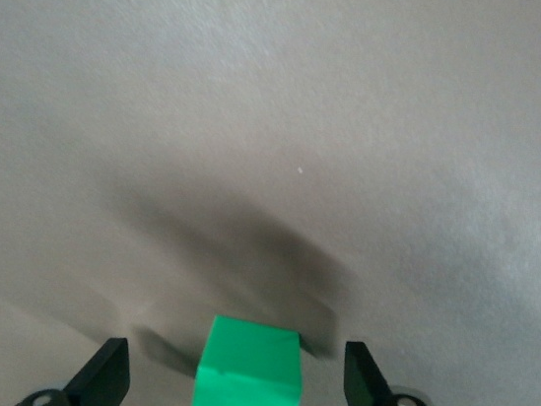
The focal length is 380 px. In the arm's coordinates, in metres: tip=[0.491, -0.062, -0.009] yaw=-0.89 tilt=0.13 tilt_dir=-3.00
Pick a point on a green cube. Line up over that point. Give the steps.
Green cube: at (248, 387)
Going straight down, the gripper lands at: (237, 366)
Offset right in the picture ≈ 0.010 m
Offset up in the picture ≈ 0.022 m (as if seen from straight overhead; perspective puts the point's pixel below the landing spot)
Picture right, in the arm's axes = (cos(yaw), sin(yaw)) = (cos(-0.89), sin(-0.89)) = (0.629, -0.777)
Picture up, in the arm's axes = (-sin(yaw), cos(yaw)) = (0.777, 0.629)
Move = offset right * picture right + offset up * picture up = 0.010 * (0.629, -0.777) + 0.022 * (0.777, 0.629) = (0.023, 0.006) m
Target = tip + move = (0.491, -0.062) + (0.023, 0.006) = (0.514, -0.056) m
Distance to move = sqrt(0.023^2 + 0.006^2) = 0.024 m
Lined up before moving (within 0.02 m)? 0.024 >= 0.02, so no
